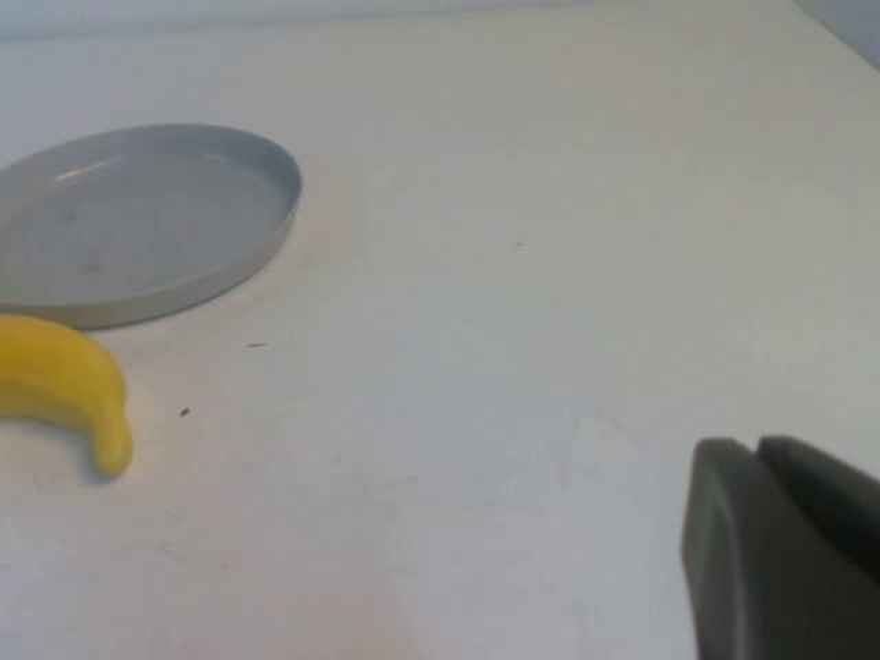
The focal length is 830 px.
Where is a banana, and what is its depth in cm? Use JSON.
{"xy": [59, 377], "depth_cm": 32.9}
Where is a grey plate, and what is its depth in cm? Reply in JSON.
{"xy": [129, 226], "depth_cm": 46.7}
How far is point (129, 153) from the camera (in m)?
0.526
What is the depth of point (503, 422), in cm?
33.8
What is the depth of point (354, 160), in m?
0.538
